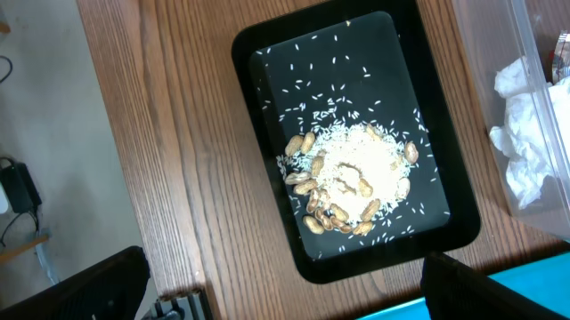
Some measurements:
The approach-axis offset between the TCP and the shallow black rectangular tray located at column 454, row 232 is 17.5 cm.
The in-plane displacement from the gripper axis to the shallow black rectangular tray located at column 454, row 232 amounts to 18.3 cm right and 13.5 cm down.
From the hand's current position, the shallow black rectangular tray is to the right.
